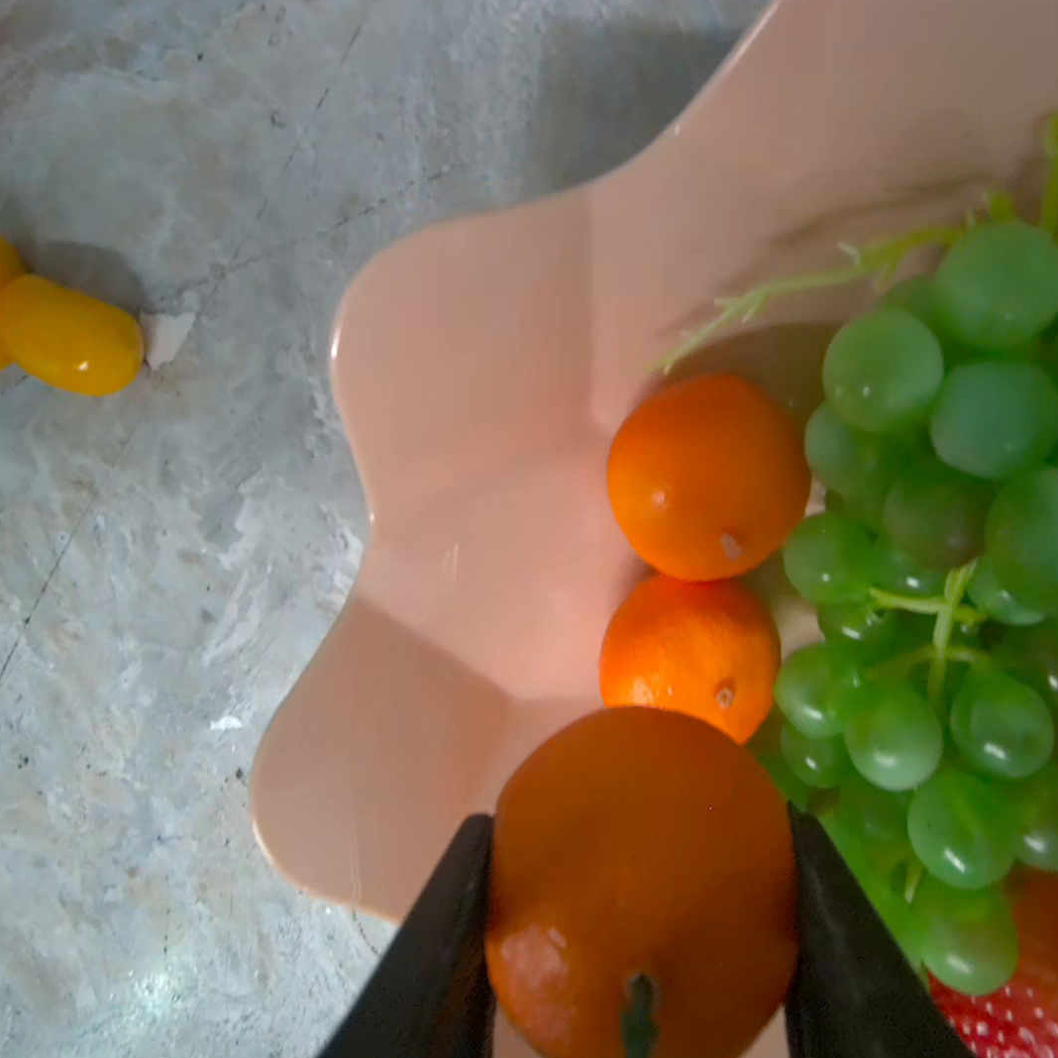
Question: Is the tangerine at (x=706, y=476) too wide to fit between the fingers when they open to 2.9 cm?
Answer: yes

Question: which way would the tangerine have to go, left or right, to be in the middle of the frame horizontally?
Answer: left

